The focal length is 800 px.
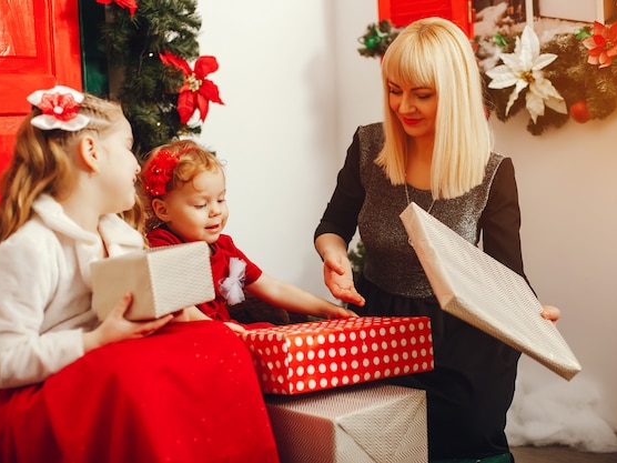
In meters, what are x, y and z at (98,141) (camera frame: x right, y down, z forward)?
(-0.44, -0.19, 1.69)

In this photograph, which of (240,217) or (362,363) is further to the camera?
(240,217)

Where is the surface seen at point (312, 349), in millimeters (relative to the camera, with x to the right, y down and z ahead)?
(8, 252, 1724)

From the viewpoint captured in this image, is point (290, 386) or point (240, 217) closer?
point (290, 386)

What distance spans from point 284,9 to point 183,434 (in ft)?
6.91

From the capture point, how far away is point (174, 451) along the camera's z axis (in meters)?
1.45

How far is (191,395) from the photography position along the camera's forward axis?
152 centimetres

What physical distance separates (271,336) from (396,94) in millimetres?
790

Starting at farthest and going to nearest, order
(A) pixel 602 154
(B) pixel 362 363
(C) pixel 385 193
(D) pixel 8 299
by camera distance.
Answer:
(A) pixel 602 154
(C) pixel 385 193
(B) pixel 362 363
(D) pixel 8 299

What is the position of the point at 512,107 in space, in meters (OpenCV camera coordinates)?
(0.70, -0.43, 2.77)

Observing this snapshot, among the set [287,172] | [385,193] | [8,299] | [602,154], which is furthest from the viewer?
[287,172]

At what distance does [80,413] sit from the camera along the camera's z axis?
145 centimetres

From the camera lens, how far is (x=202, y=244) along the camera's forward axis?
160 cm

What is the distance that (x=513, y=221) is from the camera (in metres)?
2.11

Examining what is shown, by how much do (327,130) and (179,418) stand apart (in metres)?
2.07

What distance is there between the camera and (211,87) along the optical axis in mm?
2483

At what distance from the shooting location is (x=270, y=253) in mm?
3168

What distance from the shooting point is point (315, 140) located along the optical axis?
10.9 feet

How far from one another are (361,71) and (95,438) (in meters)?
2.21

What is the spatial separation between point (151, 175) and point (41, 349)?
677 millimetres

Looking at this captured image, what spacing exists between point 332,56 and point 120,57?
121cm

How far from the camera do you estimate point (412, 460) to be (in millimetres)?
1783
